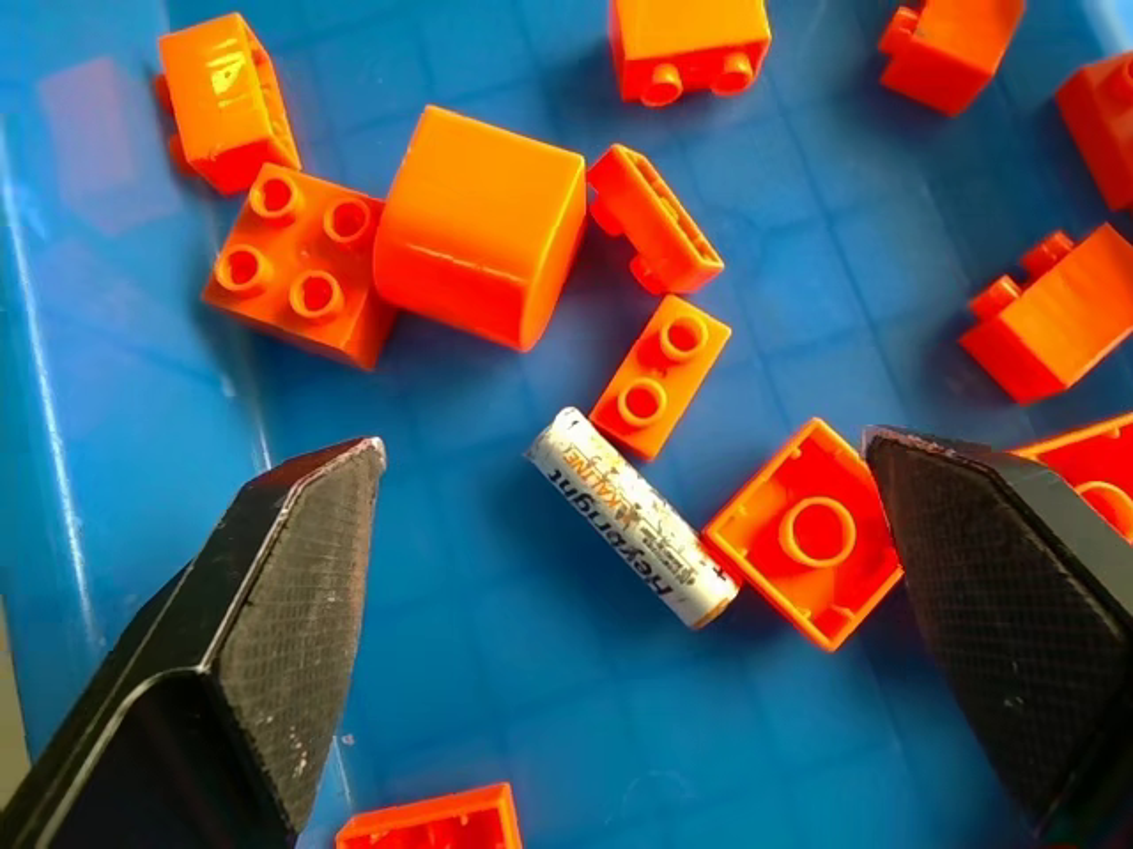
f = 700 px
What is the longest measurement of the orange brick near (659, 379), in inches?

A ruler laid along the orange brick near (659, 379) would read about 1.2 inches.

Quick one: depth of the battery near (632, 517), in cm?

Relative to the camera, the battery near (632, 517) sits at a depth of 12.6 centimetres.

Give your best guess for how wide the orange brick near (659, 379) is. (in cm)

Side to side, the width of the orange brick near (659, 379) is about 1.5 centimetres.

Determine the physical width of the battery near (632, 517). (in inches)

The real-world width of the battery near (632, 517) is close to 0.5 inches.

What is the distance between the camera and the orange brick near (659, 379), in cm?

From the viewpoint of this photo, the orange brick near (659, 379) is 13.5 centimetres away.

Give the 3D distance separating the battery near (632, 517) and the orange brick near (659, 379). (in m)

The battery near (632, 517) and the orange brick near (659, 379) are 0.028 metres apart.

